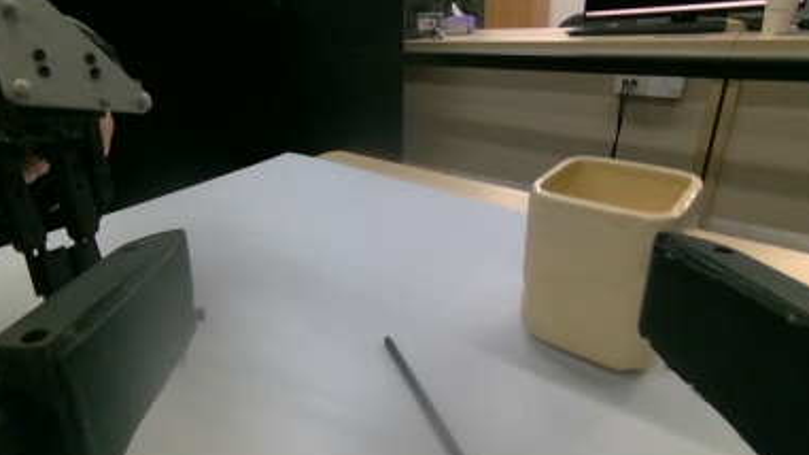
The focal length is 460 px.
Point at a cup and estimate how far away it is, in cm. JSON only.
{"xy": [572, 249], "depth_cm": 26.4}
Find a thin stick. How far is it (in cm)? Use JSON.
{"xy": [457, 449], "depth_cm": 24.1}
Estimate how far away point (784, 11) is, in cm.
118.8
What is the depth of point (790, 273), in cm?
38.6
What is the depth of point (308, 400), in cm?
28.2
